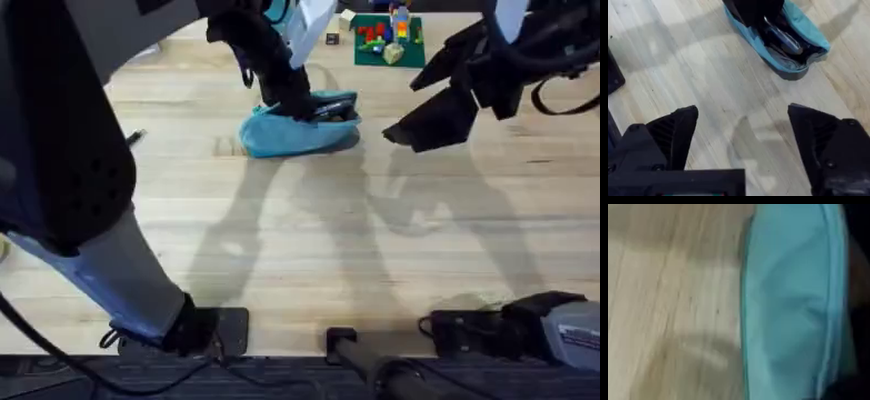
Measure the spot at pixel (620, 373) to the spot at pixel (835, 316), straight line. Measure in inches. roughly 5.5 in
In this image, is the spot at pixel (773, 303) over 20 in away from the camera? no
how far away is the spot at pixel (835, 316) from the camera in this shot
Measure in inches. roughly 7.7 in
If I drew a straight line from the spot at pixel (745, 309) to the spot at pixel (732, 323), how long would it be? Measure in inches. roughly 1.4 in
Straight-line distance, the spot at pixel (687, 225) to the spot at pixel (773, 303)? Measure in inches. roughly 3.3 in
Is distance camera to the spot at pixel (745, 309) smaller than 5 in? no
At what distance from the camera does the spot at pixel (732, 323) appear? Measure in inches. roughly 10.8 in
Is the camera more than 8 in away from the spot at pixel (693, 229)? yes
